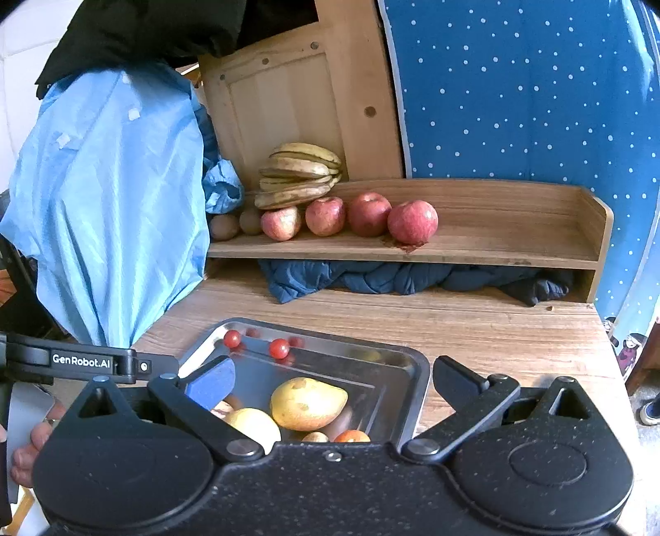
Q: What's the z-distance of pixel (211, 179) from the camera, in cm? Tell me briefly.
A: The range from the camera to pixel (211, 179) is 50.1 cm.
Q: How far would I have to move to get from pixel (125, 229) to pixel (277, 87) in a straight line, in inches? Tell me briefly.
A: The straight-line distance between pixel (125, 229) and pixel (277, 87) is 13.5 in.
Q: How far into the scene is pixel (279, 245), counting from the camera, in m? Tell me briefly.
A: Pixel (279, 245) appears at a camera distance of 0.494 m.
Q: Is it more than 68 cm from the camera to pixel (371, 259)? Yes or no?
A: no
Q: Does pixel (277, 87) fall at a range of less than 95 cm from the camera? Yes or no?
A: yes
